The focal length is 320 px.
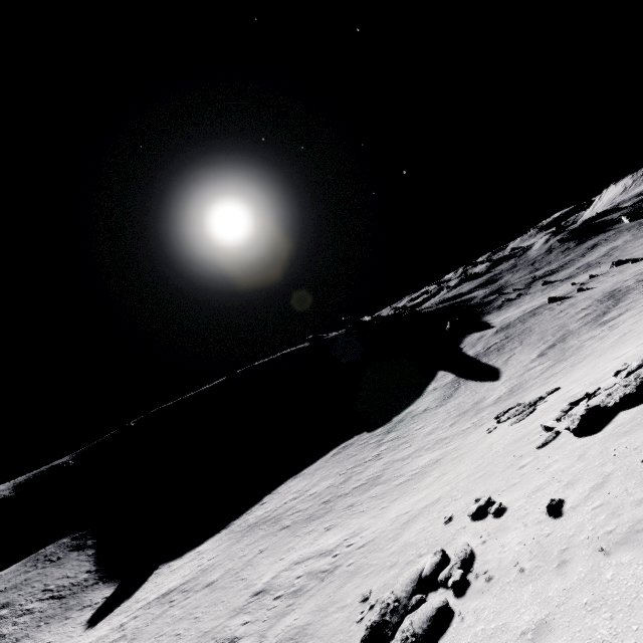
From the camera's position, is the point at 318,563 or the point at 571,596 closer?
the point at 571,596

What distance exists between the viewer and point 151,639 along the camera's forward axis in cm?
2025

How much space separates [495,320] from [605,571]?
2682 inches

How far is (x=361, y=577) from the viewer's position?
562 inches

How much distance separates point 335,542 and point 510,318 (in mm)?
54420

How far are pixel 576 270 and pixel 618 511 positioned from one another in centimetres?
9226

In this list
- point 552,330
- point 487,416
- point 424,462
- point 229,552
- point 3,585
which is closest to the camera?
point 424,462

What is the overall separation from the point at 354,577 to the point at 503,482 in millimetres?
8229

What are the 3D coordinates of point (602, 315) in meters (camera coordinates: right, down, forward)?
(30.57, -0.60, 35.00)

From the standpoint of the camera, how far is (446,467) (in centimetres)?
2162

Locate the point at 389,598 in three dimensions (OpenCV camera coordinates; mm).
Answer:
(2040, 8327, 9672)

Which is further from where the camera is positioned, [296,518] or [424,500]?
[296,518]

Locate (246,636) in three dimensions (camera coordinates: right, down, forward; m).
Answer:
(-3.55, 14.93, 15.24)

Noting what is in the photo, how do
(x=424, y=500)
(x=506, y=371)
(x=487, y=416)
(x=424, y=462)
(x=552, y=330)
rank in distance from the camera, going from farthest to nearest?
(x=552, y=330) > (x=506, y=371) > (x=487, y=416) > (x=424, y=462) > (x=424, y=500)

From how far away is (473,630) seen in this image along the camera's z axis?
6625mm

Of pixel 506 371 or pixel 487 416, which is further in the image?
pixel 506 371

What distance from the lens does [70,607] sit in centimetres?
3653

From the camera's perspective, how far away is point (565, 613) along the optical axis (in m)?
5.33

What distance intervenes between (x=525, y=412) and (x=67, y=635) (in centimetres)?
4539

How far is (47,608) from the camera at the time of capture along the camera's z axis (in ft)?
123

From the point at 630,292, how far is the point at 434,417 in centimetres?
2681

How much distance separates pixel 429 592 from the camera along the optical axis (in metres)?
9.16

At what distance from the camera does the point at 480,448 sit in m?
20.6
